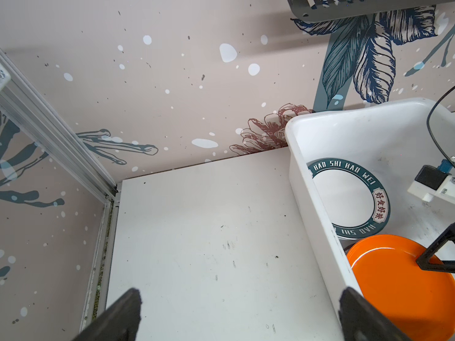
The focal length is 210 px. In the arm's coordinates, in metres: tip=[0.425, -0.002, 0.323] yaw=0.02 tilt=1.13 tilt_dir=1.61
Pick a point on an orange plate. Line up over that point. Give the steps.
Orange plate: pixel (416, 297)
Spot straight below the gripper: (247, 336)
Offset right in the picture ~ 0.266 m
Offset up in the picture ~ 0.040 m
Picture right, in the arm's axes = (cos(yaw), sin(yaw)) = (cos(0.02), sin(0.02)) = (1.000, 0.020)
Picture up, in the arm's axes = (-sin(yaw), cos(yaw)) = (-0.020, 1.000)
Move = offset right * picture right + offset up * picture up = 0.266 * (1.000, 0.020) + 0.040 * (-0.020, 1.000) = (0.265, 0.045) m
Goal = tip + move = (0.425, -0.002) + (0.265, 0.045) = (0.690, 0.043) m
Length of the move = sqrt(0.265**2 + 0.045**2) = 0.269 m
Lined up already (within 0.02 m)? 0.269 >= 0.02, so no
